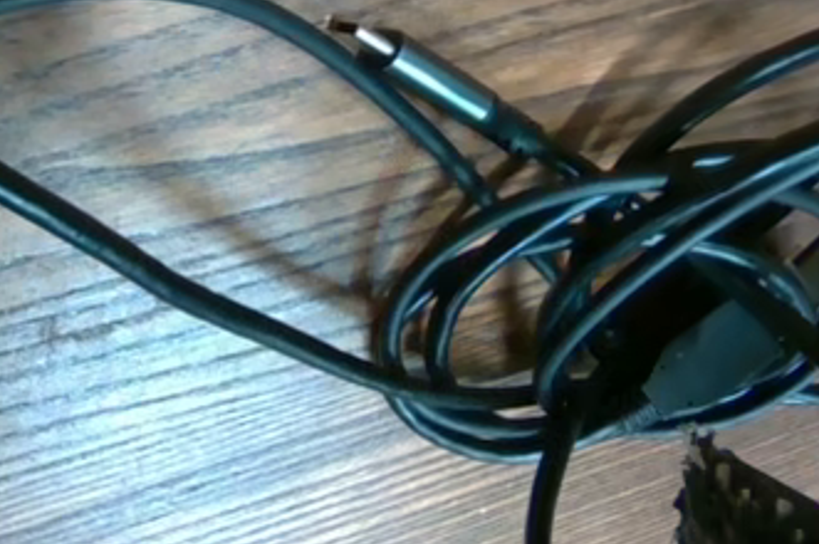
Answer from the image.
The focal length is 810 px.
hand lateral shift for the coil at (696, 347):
Right 7.9 centimetres.
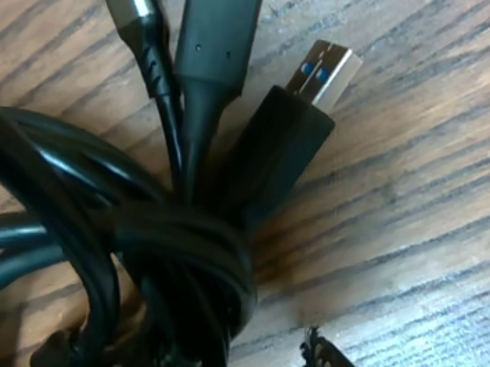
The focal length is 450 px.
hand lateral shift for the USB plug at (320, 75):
Right 1.7 centimetres.
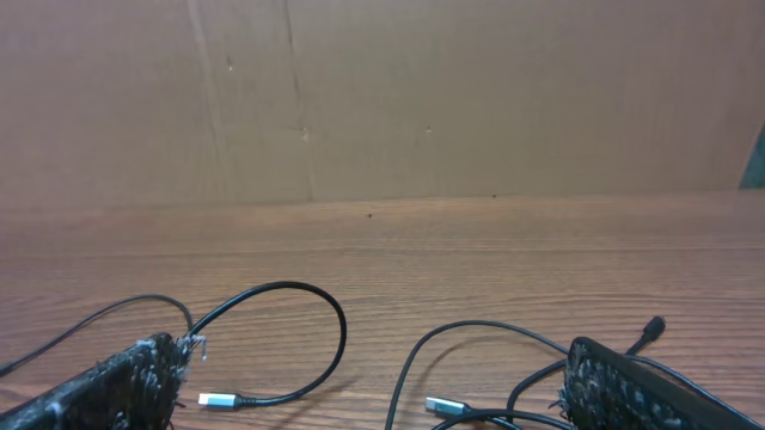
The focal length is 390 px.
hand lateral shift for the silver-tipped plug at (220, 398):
Left 12.3 centimetres.
